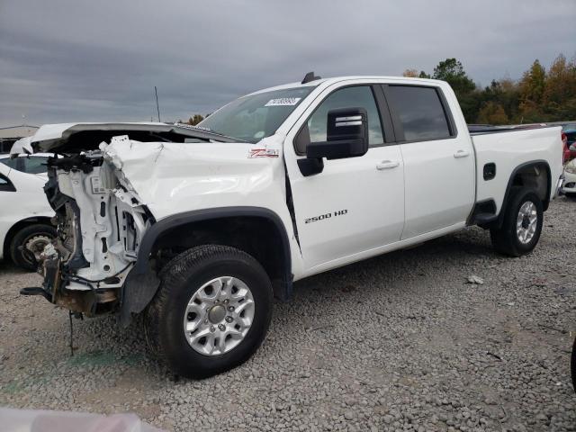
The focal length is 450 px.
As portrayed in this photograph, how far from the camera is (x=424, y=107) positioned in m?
4.18

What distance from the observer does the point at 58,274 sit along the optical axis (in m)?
2.74

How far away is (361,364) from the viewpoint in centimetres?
298

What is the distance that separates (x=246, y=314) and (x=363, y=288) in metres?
1.77

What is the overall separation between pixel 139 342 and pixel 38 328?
1.02 m

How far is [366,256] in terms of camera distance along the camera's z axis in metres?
3.69

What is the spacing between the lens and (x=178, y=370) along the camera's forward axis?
269 centimetres

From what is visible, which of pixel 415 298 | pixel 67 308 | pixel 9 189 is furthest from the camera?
pixel 9 189

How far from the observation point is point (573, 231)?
6.21 metres

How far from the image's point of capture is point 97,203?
9.11 feet

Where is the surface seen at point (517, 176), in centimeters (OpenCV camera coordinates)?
(263, -45, 513)

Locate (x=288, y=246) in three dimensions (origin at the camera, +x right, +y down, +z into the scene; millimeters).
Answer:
(3, 206, 3053)

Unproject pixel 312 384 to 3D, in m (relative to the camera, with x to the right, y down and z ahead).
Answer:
(0.15, 1.05, 2.78)

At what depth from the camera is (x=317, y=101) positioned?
11.0ft

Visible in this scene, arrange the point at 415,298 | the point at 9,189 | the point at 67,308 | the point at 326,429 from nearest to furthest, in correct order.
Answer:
the point at 326,429
the point at 67,308
the point at 415,298
the point at 9,189

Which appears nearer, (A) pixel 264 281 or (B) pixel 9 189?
(A) pixel 264 281

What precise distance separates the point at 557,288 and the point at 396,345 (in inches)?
76.7

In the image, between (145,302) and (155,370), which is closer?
(145,302)

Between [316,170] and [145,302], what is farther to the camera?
[316,170]

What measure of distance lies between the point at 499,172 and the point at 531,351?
2151 mm

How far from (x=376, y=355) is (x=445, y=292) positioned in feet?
4.59

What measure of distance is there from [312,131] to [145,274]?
1558mm

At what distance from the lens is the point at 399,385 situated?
8.94 feet
